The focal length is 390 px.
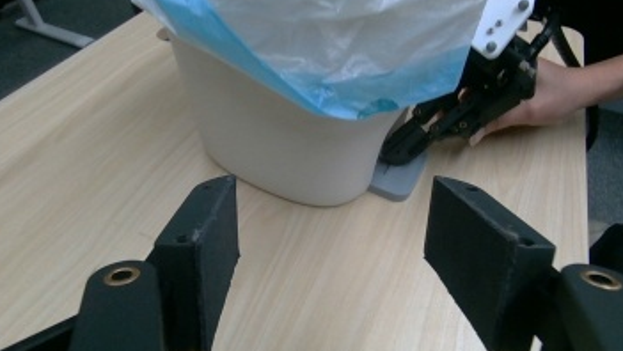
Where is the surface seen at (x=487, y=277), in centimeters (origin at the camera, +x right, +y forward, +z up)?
(3.5, 7.8, -2.1)

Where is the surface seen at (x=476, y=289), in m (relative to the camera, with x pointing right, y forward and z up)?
(0.035, 0.082, -0.024)

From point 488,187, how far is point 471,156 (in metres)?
0.04

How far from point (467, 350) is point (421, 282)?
0.05 m

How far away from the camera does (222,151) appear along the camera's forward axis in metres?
0.33

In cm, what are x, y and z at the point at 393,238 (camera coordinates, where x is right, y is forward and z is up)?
(6.6, 31.4, -5.1)

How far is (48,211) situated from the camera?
32.1cm

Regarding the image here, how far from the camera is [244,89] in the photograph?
0.25 meters

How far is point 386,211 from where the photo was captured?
33.2cm

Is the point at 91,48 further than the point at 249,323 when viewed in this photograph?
Yes

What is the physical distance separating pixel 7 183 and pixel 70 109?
0.361ft

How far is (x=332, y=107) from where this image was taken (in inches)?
8.02

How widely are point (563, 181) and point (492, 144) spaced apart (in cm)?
7.0

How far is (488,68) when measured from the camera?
27.9 cm

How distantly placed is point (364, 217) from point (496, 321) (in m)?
0.25

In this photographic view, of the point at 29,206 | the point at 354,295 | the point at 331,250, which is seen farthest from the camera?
the point at 29,206

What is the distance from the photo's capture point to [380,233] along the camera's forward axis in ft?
1.04

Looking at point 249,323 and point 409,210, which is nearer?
point 249,323

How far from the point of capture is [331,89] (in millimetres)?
200

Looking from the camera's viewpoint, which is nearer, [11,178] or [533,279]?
[533,279]

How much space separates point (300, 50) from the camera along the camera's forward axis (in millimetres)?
191

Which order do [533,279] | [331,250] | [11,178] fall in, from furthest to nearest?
[11,178] > [331,250] > [533,279]

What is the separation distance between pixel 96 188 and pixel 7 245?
3.11 inches
